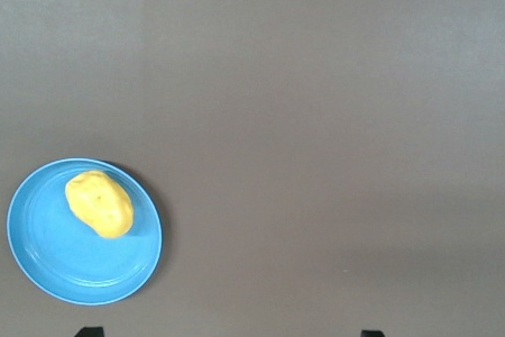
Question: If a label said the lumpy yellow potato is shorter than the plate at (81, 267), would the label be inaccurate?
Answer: No.

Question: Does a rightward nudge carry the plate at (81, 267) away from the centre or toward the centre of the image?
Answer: Toward the centre.

